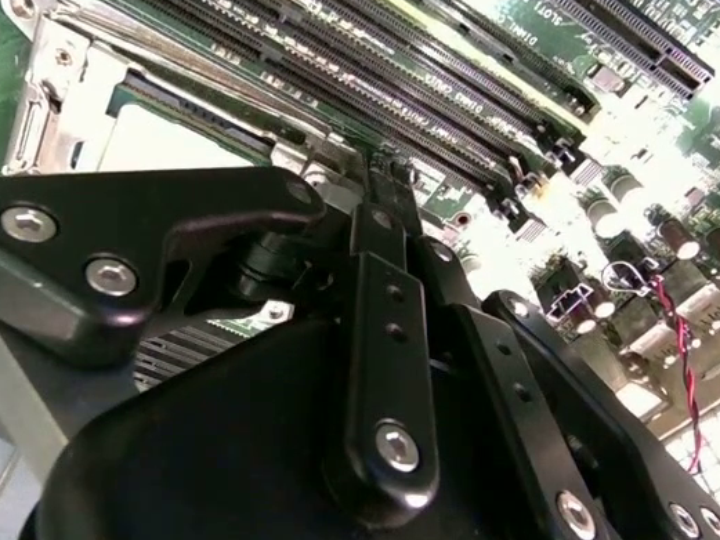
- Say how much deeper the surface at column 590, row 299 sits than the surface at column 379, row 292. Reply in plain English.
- The surface at column 590, row 299 sits 77 mm further back.
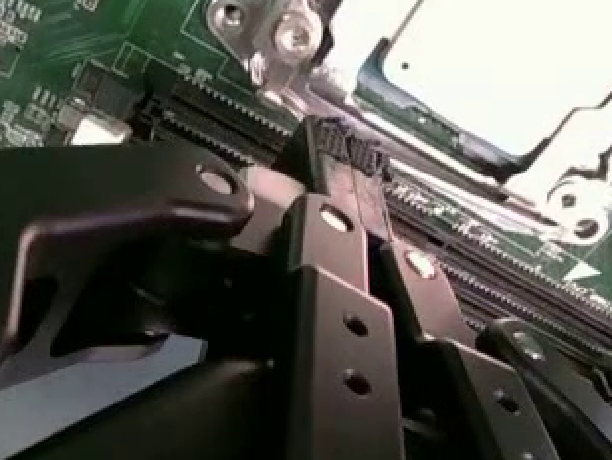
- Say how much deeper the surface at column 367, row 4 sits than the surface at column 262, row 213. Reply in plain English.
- The surface at column 367, row 4 sits 20 mm further back.
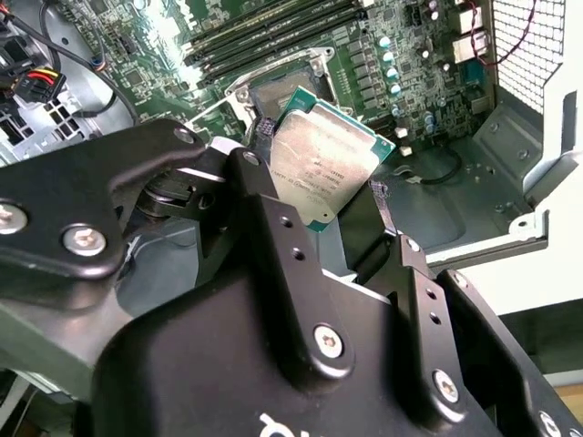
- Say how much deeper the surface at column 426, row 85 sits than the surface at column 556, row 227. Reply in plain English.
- The surface at column 426, row 85 sits 95 mm further back.
